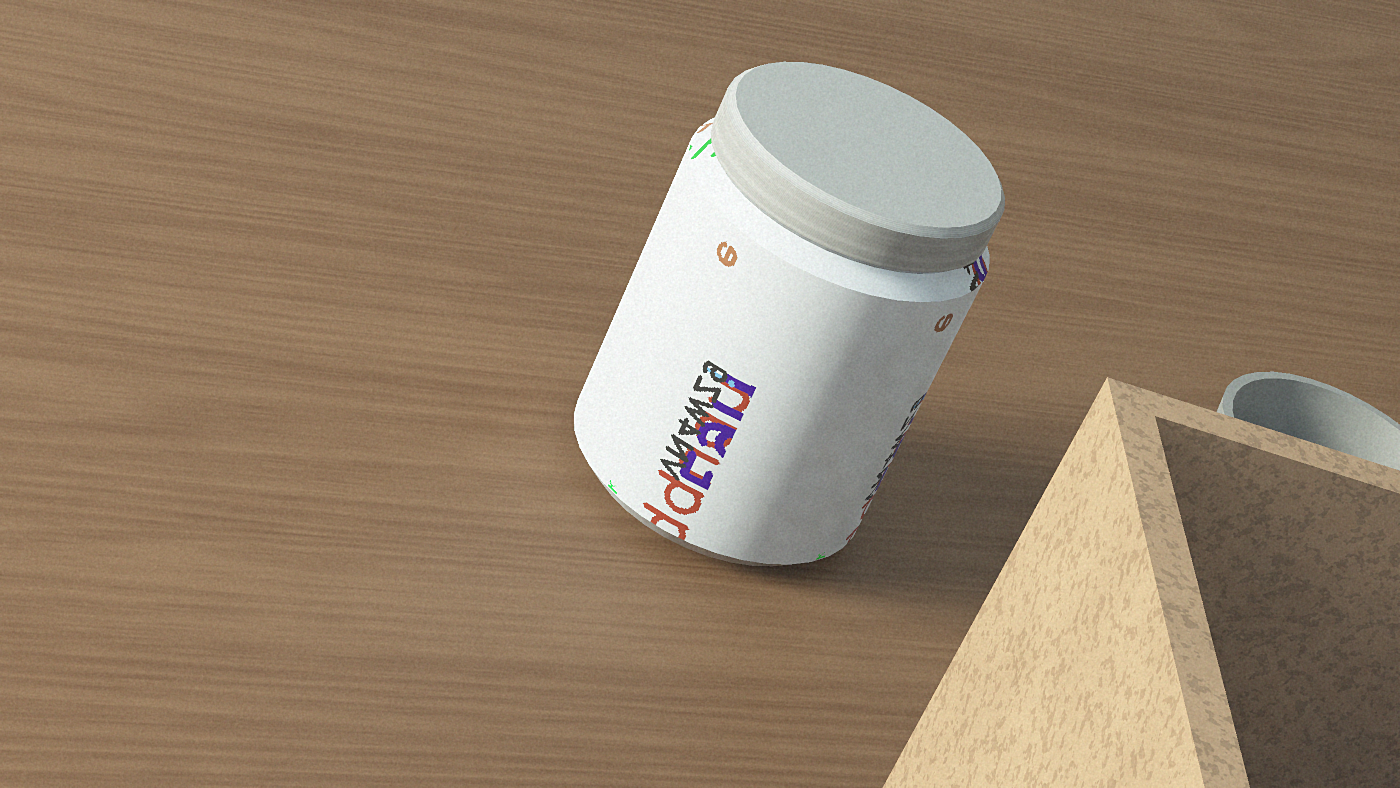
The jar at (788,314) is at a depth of 78.6 cm.
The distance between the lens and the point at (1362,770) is 56.8 cm.
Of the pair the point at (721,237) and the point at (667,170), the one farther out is the point at (667,170).
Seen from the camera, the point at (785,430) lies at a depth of 80.4 cm.
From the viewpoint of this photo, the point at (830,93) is 82.1 cm away.
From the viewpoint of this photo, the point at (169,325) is 82.8 cm away.
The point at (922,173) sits 80.2 cm from the camera.
